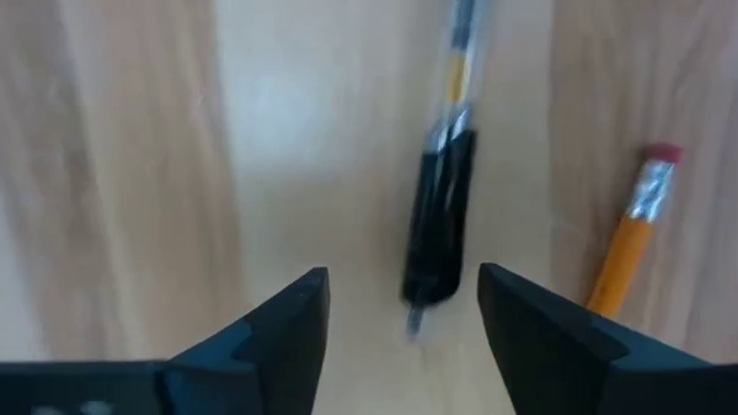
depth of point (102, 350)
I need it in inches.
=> 5.3
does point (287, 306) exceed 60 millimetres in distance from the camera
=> Yes.
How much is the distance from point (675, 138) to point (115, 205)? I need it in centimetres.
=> 16.4
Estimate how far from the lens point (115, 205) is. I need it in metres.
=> 0.123
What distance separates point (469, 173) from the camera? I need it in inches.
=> 4.5
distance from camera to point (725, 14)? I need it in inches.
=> 4.0
